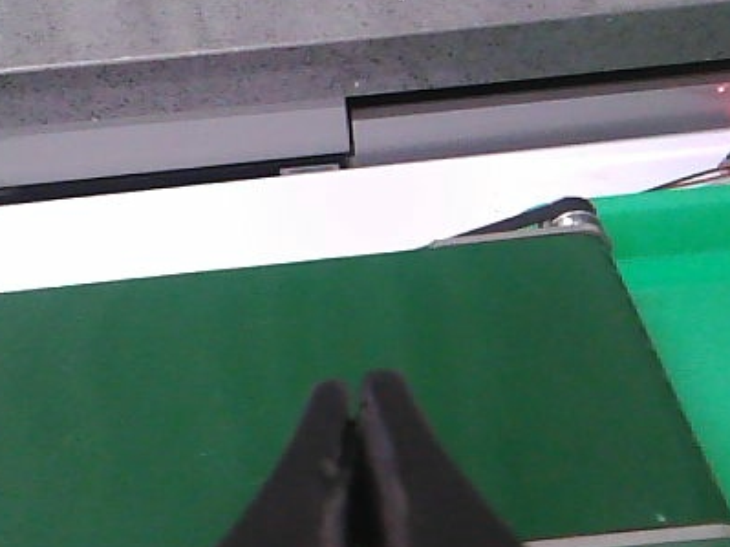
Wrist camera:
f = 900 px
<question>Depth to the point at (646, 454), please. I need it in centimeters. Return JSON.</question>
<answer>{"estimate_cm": 31}</answer>
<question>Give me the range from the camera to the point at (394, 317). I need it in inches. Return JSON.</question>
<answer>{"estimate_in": 15}</answer>
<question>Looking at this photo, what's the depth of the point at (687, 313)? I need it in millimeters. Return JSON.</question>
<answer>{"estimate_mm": 458}</answer>
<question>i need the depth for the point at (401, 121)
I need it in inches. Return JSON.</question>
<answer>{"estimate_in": 22}</answer>
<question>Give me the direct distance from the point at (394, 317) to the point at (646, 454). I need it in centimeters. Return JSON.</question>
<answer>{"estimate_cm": 11}</answer>
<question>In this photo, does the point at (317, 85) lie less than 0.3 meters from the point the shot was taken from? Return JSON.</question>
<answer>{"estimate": false}</answer>
